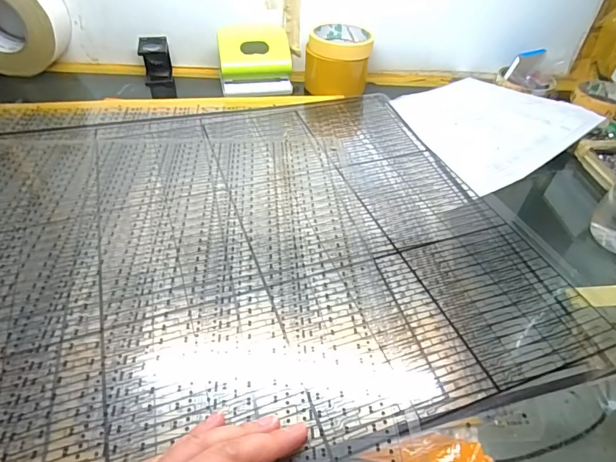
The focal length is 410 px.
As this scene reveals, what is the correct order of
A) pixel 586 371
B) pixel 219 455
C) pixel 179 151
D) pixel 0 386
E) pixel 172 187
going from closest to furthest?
pixel 219 455, pixel 0 386, pixel 586 371, pixel 172 187, pixel 179 151

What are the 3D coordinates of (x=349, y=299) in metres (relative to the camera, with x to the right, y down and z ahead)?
(0.033, 0.054, 0.325)

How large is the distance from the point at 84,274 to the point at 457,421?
296 mm

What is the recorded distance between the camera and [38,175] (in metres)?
0.428

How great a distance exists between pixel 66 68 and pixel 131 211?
382 millimetres

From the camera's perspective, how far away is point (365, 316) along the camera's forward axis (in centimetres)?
31.3

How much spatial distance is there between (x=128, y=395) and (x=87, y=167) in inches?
10.95

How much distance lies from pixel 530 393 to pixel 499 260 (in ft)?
0.404

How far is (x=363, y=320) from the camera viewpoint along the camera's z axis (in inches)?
12.23

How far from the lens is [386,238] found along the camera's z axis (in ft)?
1.240

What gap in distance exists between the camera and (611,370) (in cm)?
29.8

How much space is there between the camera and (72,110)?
52.8 cm

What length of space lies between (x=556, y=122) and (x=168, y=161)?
48.2 centimetres

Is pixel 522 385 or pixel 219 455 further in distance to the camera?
pixel 522 385

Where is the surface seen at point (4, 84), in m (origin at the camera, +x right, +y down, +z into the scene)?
(-0.469, -0.226, 0.637)

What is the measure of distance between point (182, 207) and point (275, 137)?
0.529 feet

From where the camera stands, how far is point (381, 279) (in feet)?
1.121

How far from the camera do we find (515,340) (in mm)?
306

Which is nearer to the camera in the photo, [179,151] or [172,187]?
[172,187]

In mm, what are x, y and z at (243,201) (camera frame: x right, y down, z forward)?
(-64, -30, 409)

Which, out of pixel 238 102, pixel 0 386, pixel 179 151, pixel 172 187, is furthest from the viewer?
pixel 238 102

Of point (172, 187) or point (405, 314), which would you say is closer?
point (405, 314)

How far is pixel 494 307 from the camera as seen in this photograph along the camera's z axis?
0.328 metres
